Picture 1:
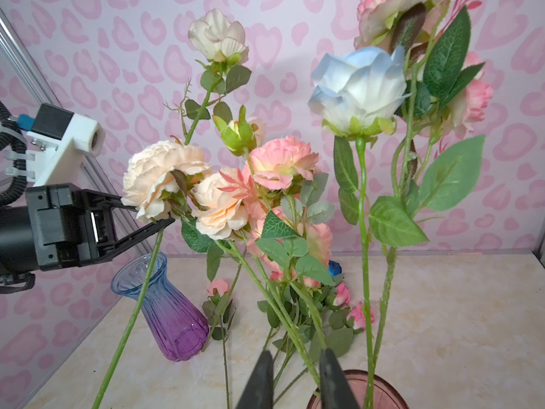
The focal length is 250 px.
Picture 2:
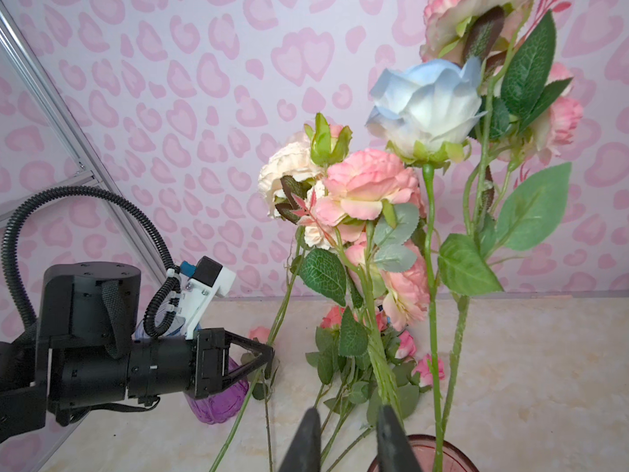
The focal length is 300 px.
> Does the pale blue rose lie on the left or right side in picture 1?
Right.
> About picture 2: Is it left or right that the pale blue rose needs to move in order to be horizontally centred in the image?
Left.
